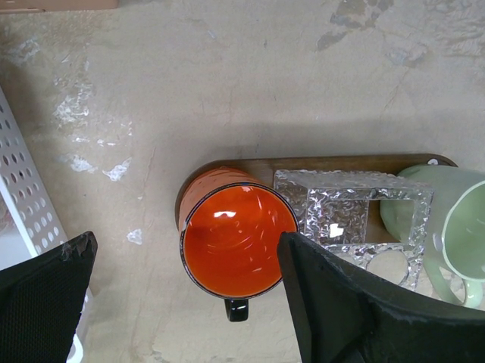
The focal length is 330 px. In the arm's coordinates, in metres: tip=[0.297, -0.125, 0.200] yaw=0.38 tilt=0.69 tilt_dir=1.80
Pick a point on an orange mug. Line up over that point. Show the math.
Orange mug: pixel (236, 215)
Going straight down, the gripper lands at: (183, 191)
Error right in the image ≈ 0.051 m
Error up in the image ≈ -0.028 m
Image right, in the arm's axes = (cos(yaw), sin(yaw)) = (cos(0.38), sin(0.38)) = (0.929, 0.371)
Image up, in the arm's axes = (-sin(yaw), cos(yaw)) = (-0.371, 0.929)
Move = error right × image right + error up × image up = 0.051 × (0.929, 0.371) + (-0.028) × (-0.371, 0.929) = (0.058, -0.007) m
Target = tip + move = (0.297, -0.125) + (0.058, -0.007) = (0.355, -0.132) m
Length of the move = √(0.058² + (-0.007)²) = 0.058 m
Lined up before the move (within 0.02 m)? 0.058 ≥ 0.02, so no
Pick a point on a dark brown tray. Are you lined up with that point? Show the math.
Dark brown tray: pixel (389, 164)
Going straight down, the gripper lands at: (183, 191)
Error right in the image ≈ 0.210 m
Error up in the image ≈ 0.018 m
Image right, in the arm's axes = (cos(yaw), sin(yaw)) = (cos(0.38), sin(0.38)) = (0.929, 0.371)
Image up, in the arm's axes = (-sin(yaw), cos(yaw)) = (-0.371, 0.929)
Move = error right × image right + error up × image up = 0.210 × (0.929, 0.371) + 0.018 × (-0.371, 0.929) = (0.188, 0.095) m
Target = tip + move = (0.297, -0.125) + (0.188, 0.095) = (0.485, -0.030) m
Length of the move = √(0.188² + 0.095²) = 0.211 m
Lined up (within 0.02 m)? 0.211 ≥ 0.02, so no
